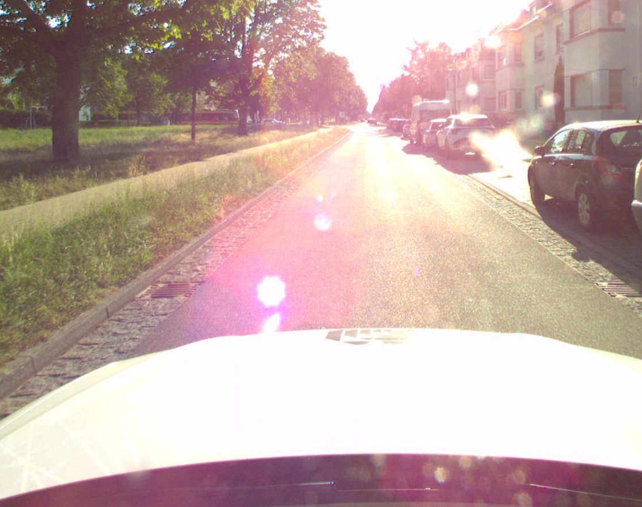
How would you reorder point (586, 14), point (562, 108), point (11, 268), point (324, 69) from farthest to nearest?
point (324, 69) → point (562, 108) → point (586, 14) → point (11, 268)

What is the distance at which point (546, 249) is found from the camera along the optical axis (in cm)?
662

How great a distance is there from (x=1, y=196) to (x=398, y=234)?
716 centimetres

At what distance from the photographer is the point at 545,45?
29323 mm

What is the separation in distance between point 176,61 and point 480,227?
61.1 feet

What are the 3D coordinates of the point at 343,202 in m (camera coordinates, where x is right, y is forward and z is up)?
(0.44, 10.23, 0.93)

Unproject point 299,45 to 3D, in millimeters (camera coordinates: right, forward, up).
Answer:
(-1354, 32583, 12553)

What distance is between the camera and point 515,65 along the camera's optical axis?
33.7m

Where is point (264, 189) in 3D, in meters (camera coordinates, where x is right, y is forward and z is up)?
(-1.16, 11.87, 1.36)

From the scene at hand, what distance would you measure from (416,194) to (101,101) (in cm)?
5898

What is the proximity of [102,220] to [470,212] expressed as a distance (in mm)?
5474

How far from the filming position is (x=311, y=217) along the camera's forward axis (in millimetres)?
8826

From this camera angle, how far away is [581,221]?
759 centimetres

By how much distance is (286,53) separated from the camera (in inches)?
1208

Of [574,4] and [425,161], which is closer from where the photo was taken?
[425,161]

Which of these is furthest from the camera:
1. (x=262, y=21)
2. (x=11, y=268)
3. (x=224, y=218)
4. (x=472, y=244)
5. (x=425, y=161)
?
(x=262, y=21)

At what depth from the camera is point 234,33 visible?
36.2 meters

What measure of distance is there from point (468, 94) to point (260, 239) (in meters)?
51.4

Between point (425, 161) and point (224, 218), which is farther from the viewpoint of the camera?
point (425, 161)

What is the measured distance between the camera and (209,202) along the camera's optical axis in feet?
30.8

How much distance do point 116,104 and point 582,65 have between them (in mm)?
52212

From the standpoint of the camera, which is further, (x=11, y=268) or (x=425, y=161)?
(x=425, y=161)

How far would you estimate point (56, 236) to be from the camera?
6556mm
